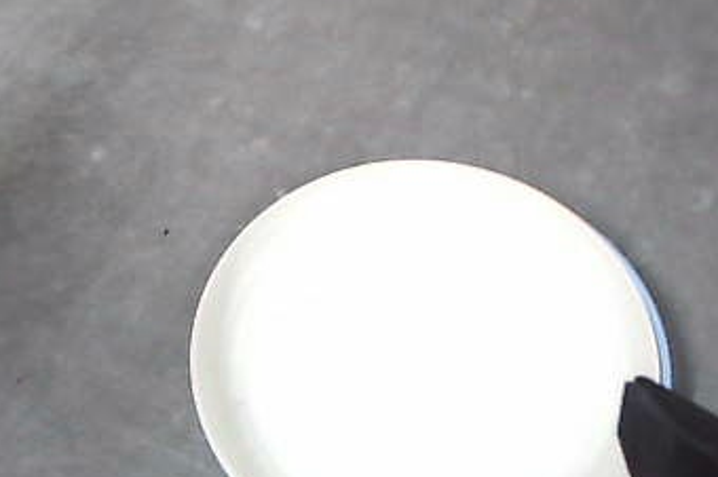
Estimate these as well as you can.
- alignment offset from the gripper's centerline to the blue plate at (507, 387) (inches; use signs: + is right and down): 4.2, 6.7
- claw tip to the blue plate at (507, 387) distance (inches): 13.1
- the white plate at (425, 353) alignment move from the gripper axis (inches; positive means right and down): 2.9, 6.6
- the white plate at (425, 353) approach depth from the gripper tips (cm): 28.6
